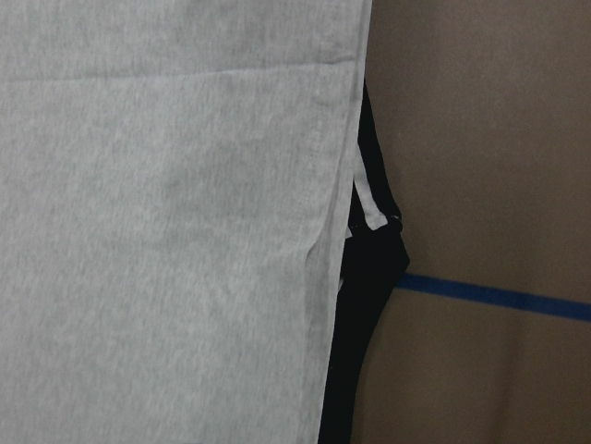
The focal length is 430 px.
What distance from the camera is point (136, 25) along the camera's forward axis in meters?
0.286

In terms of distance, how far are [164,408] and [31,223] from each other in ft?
0.502

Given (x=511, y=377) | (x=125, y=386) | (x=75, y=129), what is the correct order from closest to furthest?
(x=511, y=377) < (x=125, y=386) < (x=75, y=129)

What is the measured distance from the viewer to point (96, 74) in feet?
0.957

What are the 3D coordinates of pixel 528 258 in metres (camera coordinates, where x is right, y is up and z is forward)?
(0.133, -0.022, 0.244)

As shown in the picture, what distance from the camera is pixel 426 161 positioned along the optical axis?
258mm

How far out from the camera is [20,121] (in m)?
0.298

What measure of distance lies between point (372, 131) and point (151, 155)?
143mm

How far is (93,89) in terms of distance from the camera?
0.291m

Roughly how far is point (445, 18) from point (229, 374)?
0.256 m

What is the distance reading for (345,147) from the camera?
0.829ft

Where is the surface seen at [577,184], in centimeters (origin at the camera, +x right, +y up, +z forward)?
(16.1, 2.1, 24.4)

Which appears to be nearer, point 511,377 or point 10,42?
point 511,377

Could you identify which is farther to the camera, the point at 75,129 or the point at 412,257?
the point at 75,129

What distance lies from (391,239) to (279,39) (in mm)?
139

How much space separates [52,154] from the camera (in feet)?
0.958

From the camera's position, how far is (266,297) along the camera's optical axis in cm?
26.0

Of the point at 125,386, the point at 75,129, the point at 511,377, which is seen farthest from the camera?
the point at 75,129

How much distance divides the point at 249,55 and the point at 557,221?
209 millimetres

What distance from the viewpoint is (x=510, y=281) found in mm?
245

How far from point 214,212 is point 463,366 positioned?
0.174m

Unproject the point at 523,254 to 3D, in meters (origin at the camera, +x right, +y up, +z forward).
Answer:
(0.130, -0.020, 0.245)

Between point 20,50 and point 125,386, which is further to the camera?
point 20,50
